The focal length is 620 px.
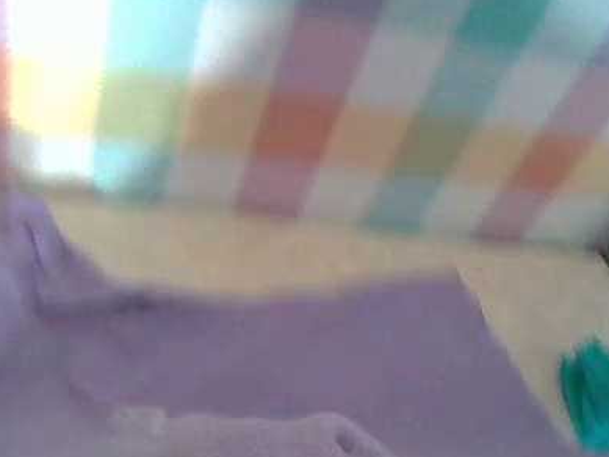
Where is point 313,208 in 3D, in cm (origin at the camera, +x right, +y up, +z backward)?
(1.0, 2.4, -79.0)

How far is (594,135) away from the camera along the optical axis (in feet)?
2.688

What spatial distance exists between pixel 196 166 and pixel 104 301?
0.198 metres

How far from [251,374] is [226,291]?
106 millimetres

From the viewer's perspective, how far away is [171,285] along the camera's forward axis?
631 mm

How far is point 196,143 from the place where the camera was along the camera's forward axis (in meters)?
0.680

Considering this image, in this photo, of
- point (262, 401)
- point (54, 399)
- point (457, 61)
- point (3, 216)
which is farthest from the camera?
point (457, 61)

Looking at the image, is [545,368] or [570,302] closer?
[545,368]

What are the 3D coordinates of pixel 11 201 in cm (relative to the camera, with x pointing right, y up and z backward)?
(-32.0, 3.0, -64.4)

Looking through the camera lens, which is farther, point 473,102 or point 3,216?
point 473,102

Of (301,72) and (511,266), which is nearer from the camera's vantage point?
(301,72)

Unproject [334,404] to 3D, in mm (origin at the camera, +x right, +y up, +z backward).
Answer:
(28, -168, -583)

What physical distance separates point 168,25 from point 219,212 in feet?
0.779

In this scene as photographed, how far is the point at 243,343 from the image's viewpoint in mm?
606

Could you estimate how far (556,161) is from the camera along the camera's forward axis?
837 mm

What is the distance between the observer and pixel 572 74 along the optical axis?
742mm

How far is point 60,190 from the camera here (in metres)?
0.676

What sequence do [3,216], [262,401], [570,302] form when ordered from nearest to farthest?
[262,401] → [3,216] → [570,302]

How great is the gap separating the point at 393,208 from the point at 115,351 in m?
0.421

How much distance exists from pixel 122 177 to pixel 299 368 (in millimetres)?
292

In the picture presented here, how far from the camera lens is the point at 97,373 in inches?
20.65

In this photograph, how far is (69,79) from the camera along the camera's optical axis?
59.3 cm

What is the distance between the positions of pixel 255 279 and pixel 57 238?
0.715 feet
